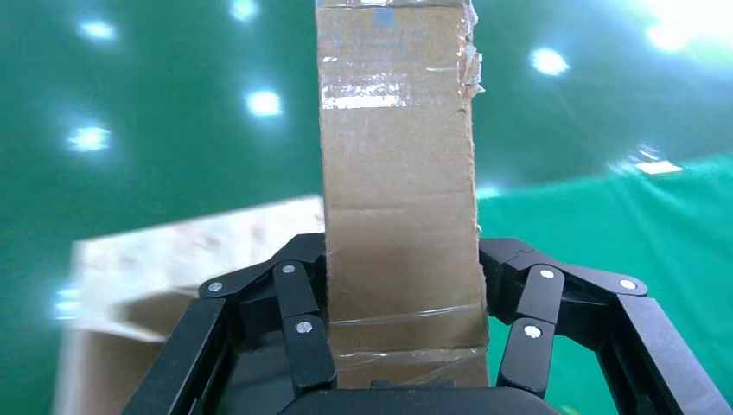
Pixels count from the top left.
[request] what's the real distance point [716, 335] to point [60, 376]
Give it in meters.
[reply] They're about 1.043 m apart.
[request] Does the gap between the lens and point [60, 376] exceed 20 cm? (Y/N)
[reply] Y
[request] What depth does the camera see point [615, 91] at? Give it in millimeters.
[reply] The depth is 828 mm.
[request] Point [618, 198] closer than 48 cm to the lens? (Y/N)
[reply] N
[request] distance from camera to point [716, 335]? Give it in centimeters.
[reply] About 62.5 cm from the camera.
